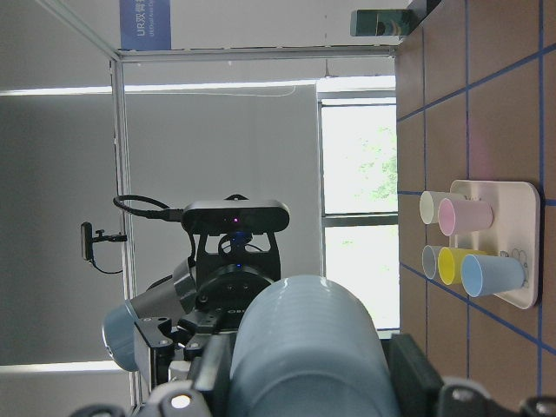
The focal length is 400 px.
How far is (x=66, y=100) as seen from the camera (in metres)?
2.344

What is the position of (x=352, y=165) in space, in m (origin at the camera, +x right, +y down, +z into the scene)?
(0.440, -0.258, 2.556)

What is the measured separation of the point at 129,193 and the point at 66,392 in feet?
6.342

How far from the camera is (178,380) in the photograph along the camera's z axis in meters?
0.201

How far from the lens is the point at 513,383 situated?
74.6 centimetres

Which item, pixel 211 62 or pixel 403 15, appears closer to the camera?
pixel 403 15

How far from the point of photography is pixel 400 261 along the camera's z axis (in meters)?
1.369

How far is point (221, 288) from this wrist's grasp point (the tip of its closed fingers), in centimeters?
14.6

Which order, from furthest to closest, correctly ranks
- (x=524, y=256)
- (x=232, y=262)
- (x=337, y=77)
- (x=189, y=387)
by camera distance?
1. (x=337, y=77)
2. (x=524, y=256)
3. (x=232, y=262)
4. (x=189, y=387)

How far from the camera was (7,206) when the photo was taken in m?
2.388

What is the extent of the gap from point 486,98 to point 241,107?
169.5cm

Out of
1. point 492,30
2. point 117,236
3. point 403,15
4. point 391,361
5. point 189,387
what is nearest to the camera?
point 189,387

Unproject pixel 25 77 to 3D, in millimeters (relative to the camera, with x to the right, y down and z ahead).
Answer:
(-1500, -748, 2328)

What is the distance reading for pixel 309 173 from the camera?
7.809 ft

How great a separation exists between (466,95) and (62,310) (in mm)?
2519

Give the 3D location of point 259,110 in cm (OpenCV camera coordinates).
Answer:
(-13.8, -55.3, 233.3)

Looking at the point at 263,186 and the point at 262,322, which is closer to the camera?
the point at 262,322

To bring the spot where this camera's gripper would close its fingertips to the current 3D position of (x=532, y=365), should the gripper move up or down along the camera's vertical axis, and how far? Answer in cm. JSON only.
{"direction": "down", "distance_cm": 21.6}

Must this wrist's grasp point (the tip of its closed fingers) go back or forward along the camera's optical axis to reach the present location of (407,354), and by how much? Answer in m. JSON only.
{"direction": "back", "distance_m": 0.026}

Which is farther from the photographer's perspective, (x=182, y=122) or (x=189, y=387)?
(x=182, y=122)

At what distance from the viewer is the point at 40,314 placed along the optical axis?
245.4 centimetres

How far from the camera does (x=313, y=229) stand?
241.4 cm

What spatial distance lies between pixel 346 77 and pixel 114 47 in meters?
1.436

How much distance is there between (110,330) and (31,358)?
8.578 feet

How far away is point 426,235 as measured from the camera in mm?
1138

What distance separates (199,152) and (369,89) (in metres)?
1.103

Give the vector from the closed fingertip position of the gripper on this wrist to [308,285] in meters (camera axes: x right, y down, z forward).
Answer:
(0.001, -0.025, 0.019)
